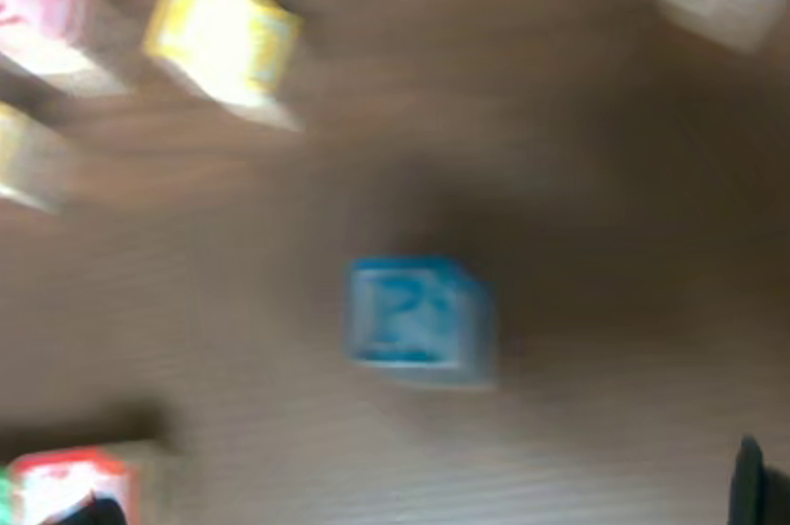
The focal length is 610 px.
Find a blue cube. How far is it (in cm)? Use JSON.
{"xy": [421, 319], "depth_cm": 17.1}
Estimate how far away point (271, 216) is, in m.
0.217
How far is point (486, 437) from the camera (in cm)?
19.2
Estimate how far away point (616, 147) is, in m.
0.197
